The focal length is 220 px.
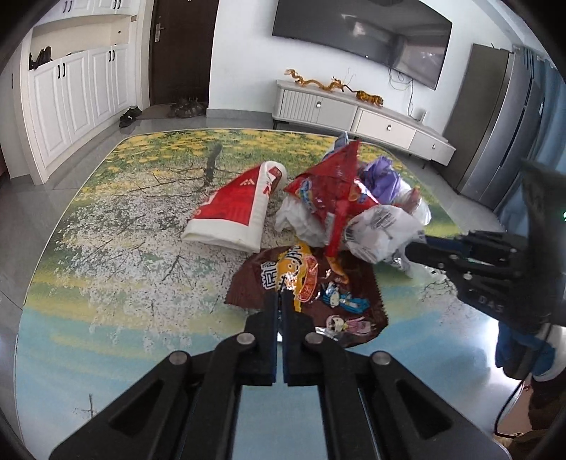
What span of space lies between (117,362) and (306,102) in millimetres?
1714

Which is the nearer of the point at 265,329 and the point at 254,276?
the point at 265,329

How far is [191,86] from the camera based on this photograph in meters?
1.90

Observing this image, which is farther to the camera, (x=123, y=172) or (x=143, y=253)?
(x=123, y=172)

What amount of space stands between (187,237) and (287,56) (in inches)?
73.11

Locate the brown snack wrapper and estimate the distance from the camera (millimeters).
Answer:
(318, 304), 143 millimeters

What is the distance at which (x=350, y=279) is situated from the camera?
0.16m

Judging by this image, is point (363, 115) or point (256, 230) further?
point (363, 115)

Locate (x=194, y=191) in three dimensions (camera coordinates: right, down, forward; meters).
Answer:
(-0.100, -0.055, 0.236)

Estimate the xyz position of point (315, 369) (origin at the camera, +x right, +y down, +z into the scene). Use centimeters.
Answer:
(1.3, 4.7, 6.7)

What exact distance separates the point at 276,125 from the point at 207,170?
5.018 feet

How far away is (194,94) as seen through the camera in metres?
1.98

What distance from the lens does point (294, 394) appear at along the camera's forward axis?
0.12 m

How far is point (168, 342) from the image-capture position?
0.12 meters

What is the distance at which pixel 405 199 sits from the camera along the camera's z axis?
236 mm

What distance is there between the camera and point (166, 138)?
0.33 meters

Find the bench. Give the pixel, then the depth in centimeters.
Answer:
[116, 269], 15.1 centimeters

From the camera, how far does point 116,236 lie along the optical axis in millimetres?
174

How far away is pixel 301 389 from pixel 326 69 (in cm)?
198.7
